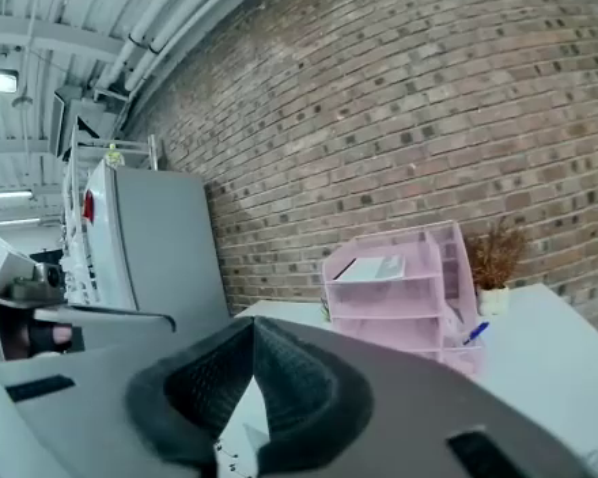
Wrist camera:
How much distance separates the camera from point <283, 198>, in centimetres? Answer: 89.0 cm
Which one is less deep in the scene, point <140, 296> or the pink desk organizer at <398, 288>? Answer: The pink desk organizer at <398, 288>
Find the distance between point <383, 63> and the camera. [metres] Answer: 0.601 m
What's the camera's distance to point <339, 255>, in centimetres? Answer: 53.0 cm
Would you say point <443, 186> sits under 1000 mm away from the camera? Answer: Yep
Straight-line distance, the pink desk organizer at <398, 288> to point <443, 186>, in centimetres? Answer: 46.0 cm
